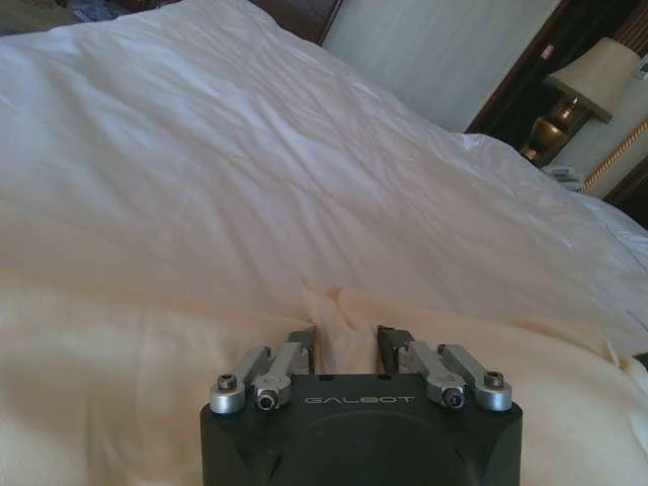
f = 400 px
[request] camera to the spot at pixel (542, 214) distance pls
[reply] 1.058 m
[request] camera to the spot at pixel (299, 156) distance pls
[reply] 0.508 m
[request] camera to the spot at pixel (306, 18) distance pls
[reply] 2.681 m
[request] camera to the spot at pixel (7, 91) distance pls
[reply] 0.288 m
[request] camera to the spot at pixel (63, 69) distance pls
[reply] 0.358 m
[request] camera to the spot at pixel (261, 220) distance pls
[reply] 0.349 m
